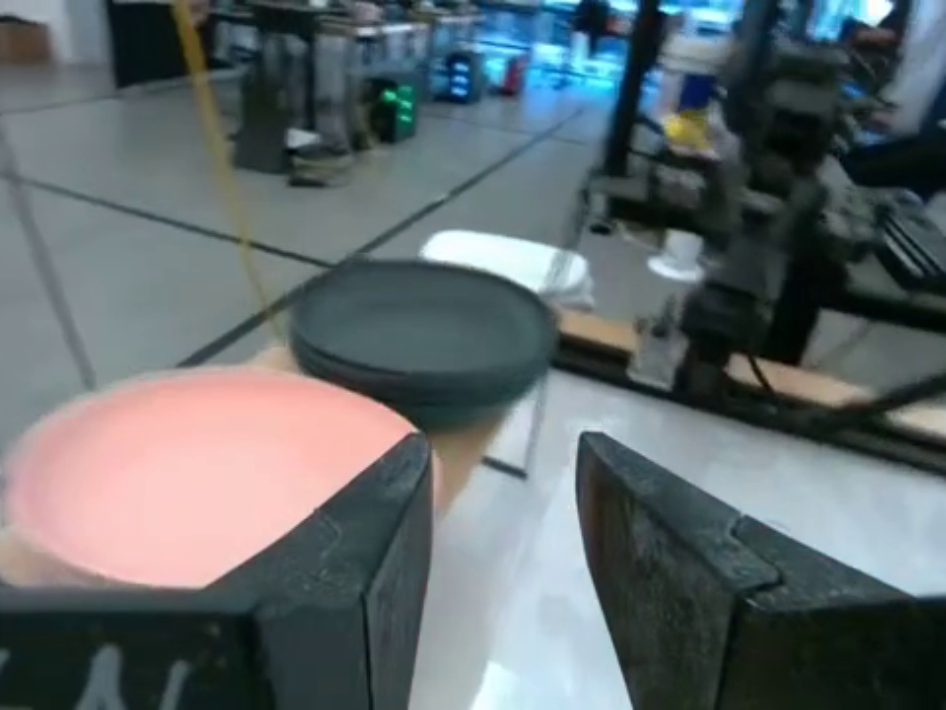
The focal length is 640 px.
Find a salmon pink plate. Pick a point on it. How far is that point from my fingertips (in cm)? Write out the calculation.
Where the fingertips would meet: at (507, 473), depth ≈ 11.0 cm
Salmon pink plate: at (198, 474), depth ≈ 36.8 cm
Forward = object depth - fingertip depth = 36.8 - 11.0 = 25.8 cm
Right of the fingertips ≈ -15.5 cm
Down from the fingertips ≈ 4.6 cm
Distance = √(forward² + right² + down²) = √(25.8² + (-15.5)² + 4.6²) = 30.4 cm
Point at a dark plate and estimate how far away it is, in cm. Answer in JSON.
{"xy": [424, 340], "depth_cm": 48.0}
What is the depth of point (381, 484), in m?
0.09
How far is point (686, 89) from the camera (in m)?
1.13
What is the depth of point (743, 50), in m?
0.95
